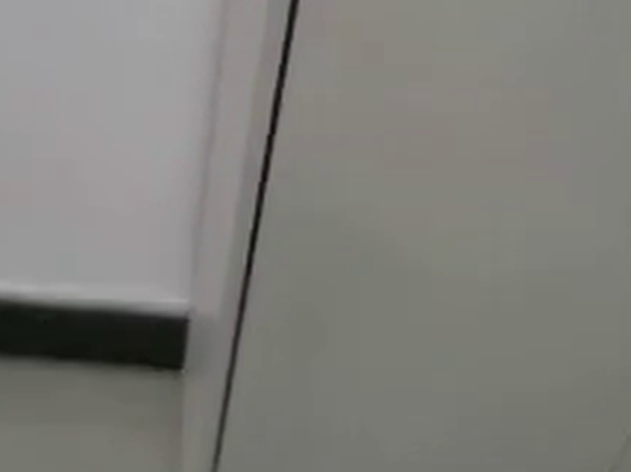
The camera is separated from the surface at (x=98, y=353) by 882 millimetres.
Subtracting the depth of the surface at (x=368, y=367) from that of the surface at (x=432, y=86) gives -107 millimetres.
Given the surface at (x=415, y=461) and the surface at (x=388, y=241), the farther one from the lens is the surface at (x=415, y=461).
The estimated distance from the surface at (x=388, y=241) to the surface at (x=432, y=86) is 93 millimetres.
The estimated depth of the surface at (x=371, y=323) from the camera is 543 millimetres.
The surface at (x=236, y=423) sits 579 millimetres from the camera.
